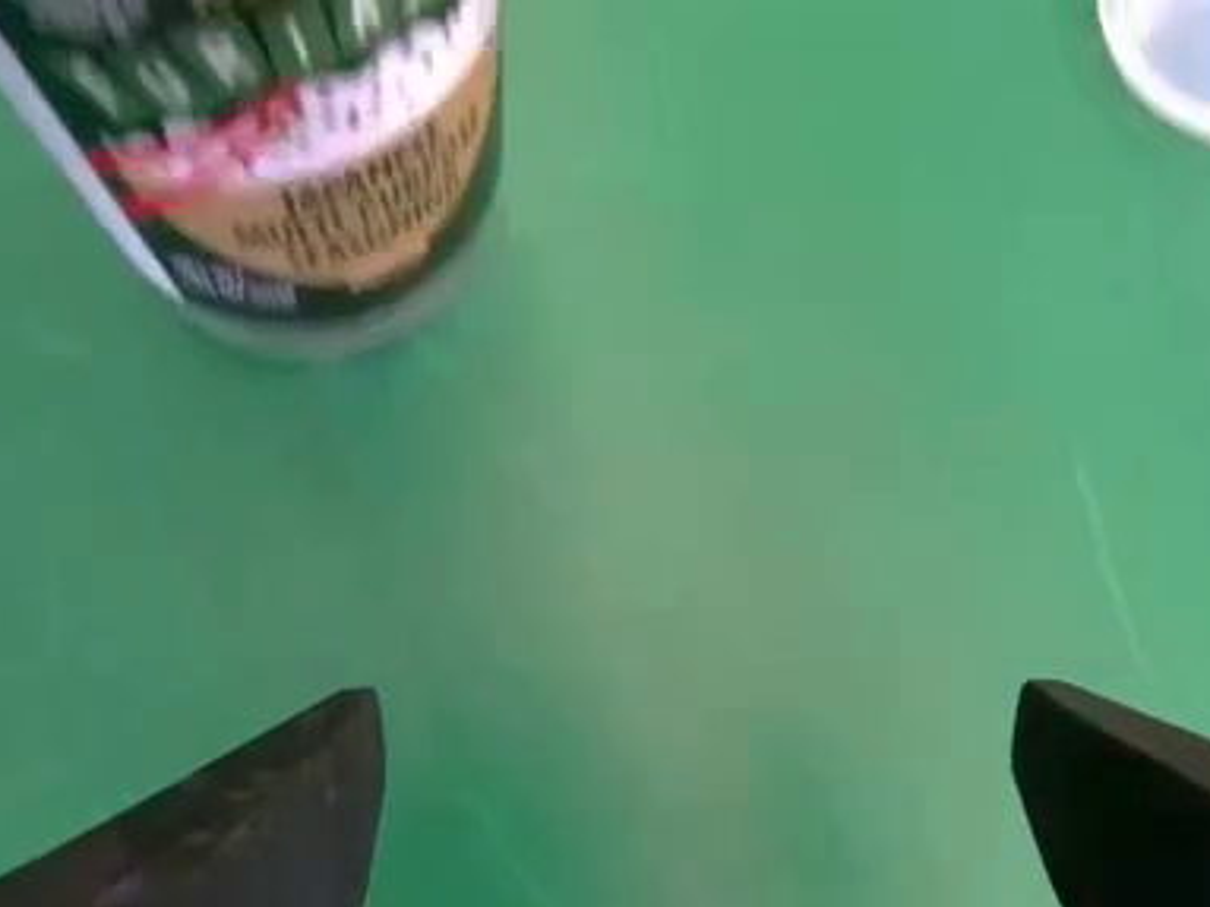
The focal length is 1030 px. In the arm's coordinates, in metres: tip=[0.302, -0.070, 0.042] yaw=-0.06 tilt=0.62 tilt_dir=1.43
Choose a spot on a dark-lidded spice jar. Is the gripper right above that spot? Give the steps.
Dark-lidded spice jar: pixel (263, 127)
Going straight down, the gripper lands at: (652, 765)
Offset right in the image: about -0.043 m
Offset up in the image: about 0.054 m
Image right, in the arm's axes = (cos(yaw), sin(yaw)) = (cos(-0.06), sin(-0.06)) = (0.998, -0.060)
Image up, in the arm's axes = (-sin(yaw), cos(yaw)) = (0.060, 0.998)
Move = offset right * image right + offset up * image up = -0.043 * (0.998, -0.060) + 0.054 * (0.060, 0.998) = (-0.040, 0.056) m
Target = tip + move = (0.302, -0.070) + (-0.040, 0.056) = (0.262, -0.014) m
Length of the move = sqrt((-0.040)^2 + 0.056^2) = 0.069 m
Lined up (within 0.02 m)? 0.069 >= 0.02, so no
